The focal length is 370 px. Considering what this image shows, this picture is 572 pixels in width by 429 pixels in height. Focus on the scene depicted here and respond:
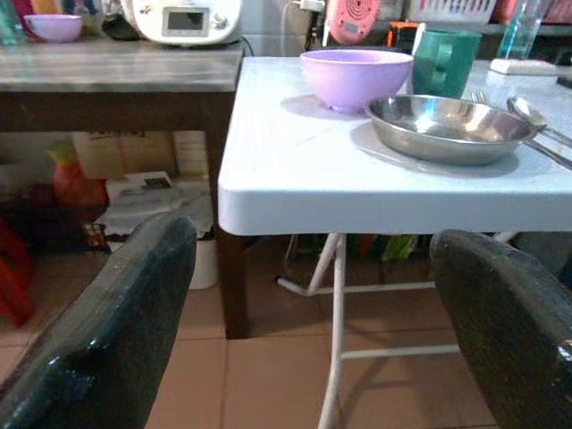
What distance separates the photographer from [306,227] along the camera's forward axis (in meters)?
0.281

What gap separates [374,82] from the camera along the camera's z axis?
16.23 inches

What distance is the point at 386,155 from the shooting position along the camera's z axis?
1.118 ft

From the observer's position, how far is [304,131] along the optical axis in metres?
0.398

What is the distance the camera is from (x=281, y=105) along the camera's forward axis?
0.492 metres

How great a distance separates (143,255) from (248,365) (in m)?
0.935

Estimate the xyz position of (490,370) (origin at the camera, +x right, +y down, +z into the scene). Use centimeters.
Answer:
(4.2, 3.2, 7.5)

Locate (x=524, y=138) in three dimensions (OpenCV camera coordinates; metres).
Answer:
(0.191, -0.062, 0.294)

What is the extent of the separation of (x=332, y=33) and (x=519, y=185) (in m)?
0.678

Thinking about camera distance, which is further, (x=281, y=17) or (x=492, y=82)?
(x=281, y=17)

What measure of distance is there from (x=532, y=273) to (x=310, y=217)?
210mm

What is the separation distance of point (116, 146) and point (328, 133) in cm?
92.9

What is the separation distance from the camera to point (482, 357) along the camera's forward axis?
0.078 m

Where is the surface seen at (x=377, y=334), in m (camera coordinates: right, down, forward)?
(0.247, 0.340, 1.018)

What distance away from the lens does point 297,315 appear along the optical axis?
105.7 centimetres

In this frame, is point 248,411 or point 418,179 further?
point 248,411

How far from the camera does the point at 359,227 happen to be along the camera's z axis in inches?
11.19

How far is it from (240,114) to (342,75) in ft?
0.438

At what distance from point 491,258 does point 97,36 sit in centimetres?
131.2

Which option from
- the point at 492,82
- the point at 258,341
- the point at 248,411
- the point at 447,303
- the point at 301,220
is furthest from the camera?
the point at 258,341

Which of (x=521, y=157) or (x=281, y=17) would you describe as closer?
(x=521, y=157)

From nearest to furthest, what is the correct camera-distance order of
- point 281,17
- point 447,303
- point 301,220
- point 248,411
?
point 447,303
point 301,220
point 248,411
point 281,17

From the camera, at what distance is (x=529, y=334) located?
0.063 metres
